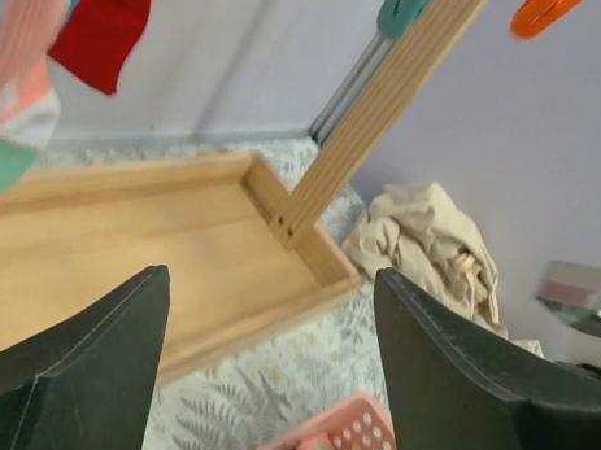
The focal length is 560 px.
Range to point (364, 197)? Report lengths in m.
~1.009 m

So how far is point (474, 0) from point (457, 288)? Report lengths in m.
~0.428 m

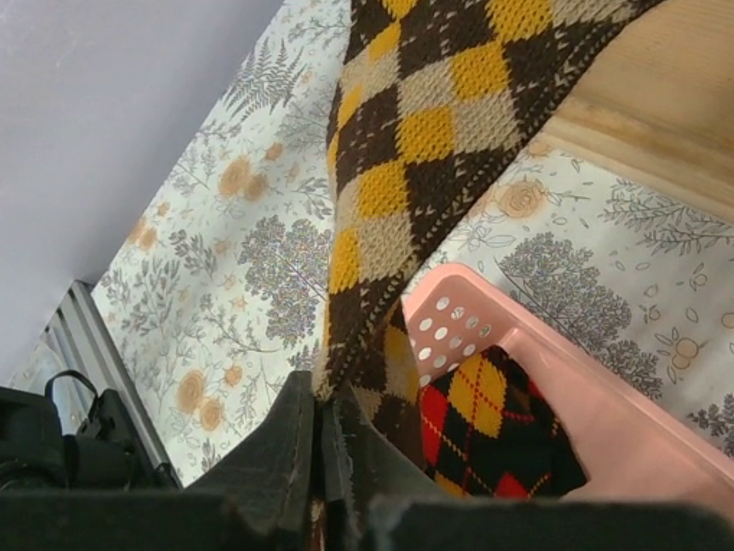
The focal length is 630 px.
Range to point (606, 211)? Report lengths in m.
~0.384 m

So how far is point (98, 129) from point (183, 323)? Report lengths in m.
~0.268 m

